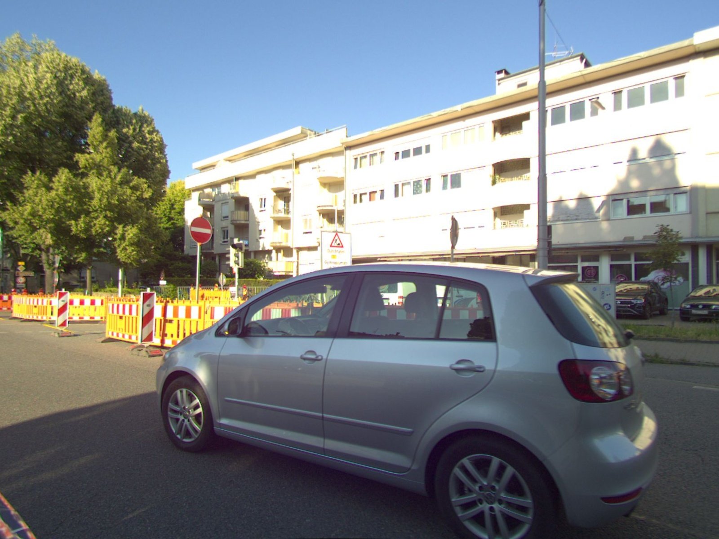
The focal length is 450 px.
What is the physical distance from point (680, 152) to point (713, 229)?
403 cm

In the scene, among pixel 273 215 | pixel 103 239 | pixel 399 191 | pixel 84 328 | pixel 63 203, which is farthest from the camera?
pixel 273 215

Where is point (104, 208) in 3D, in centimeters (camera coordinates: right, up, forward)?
(-1505, 350, 2579)

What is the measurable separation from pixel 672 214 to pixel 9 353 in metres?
27.1

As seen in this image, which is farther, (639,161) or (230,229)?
(230,229)

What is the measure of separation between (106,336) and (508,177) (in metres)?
25.1

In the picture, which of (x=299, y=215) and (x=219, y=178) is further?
(x=219, y=178)

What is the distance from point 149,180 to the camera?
1338 inches

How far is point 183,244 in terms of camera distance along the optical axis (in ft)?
188

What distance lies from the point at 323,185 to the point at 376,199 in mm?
6283

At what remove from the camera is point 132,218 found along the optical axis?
91.5 ft

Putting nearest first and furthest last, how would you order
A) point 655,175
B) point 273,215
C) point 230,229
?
point 655,175 → point 273,215 → point 230,229

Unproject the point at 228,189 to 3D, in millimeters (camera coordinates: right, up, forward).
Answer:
(-14721, 8654, 49341)

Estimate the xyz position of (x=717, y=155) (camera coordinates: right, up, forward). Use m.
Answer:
(16.73, 5.20, 21.81)

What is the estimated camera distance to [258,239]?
44.3 m

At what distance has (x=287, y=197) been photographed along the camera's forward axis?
43.0m

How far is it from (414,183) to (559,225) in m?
12.5

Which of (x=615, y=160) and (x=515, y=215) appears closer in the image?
(x=615, y=160)

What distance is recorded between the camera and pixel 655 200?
26.2m

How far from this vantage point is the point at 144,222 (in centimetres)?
2799

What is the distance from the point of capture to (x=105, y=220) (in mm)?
26268

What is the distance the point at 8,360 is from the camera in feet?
27.7

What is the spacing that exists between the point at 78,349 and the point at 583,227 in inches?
969
